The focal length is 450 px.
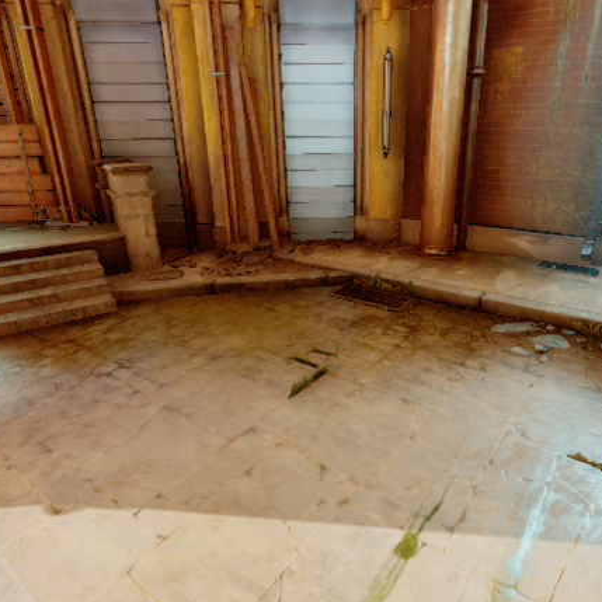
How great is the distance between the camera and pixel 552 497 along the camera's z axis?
2.72m

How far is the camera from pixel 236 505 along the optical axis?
9.40ft

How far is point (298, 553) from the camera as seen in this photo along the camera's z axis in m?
2.52

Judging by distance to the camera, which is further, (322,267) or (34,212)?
(34,212)

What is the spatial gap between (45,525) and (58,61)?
22.0 ft

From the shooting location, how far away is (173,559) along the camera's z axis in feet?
8.39

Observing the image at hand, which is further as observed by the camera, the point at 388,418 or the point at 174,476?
the point at 388,418

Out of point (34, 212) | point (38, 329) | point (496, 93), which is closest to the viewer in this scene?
point (38, 329)

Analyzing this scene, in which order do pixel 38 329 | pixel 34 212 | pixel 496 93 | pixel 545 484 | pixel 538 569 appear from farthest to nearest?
pixel 34 212, pixel 496 93, pixel 38 329, pixel 545 484, pixel 538 569

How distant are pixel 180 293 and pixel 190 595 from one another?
14.4 ft

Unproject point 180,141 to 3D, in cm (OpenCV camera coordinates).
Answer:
(-194, -262, 750)

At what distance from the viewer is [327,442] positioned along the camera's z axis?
11.0 ft

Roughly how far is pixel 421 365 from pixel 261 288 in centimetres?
282

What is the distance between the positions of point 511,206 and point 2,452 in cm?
674

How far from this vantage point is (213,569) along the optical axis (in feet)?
8.14

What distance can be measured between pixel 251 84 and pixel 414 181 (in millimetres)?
3034

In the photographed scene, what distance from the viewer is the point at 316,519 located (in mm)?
2716

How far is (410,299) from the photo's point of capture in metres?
5.78

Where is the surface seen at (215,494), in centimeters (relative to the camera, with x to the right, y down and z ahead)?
(-53, 123, 296)

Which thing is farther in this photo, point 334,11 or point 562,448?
point 334,11

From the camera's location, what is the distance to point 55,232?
7171 mm

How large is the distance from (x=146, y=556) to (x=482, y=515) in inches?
76.1

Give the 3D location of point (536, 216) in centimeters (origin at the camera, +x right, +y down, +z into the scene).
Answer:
(357, -127, 643)
